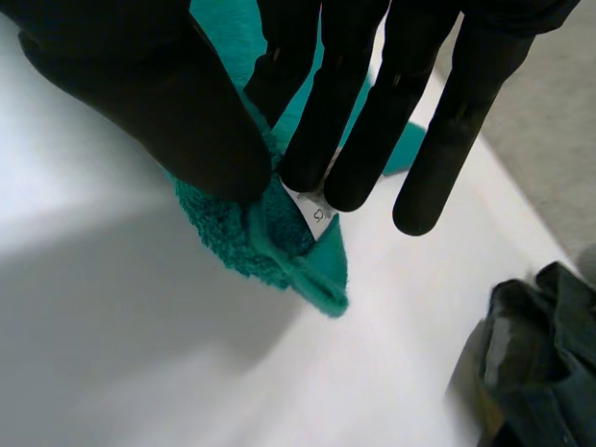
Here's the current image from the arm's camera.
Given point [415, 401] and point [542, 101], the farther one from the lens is point [542, 101].
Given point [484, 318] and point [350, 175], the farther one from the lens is point [484, 318].
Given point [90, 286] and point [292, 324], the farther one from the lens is point [292, 324].
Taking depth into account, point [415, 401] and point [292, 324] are 9.9 cm apart.
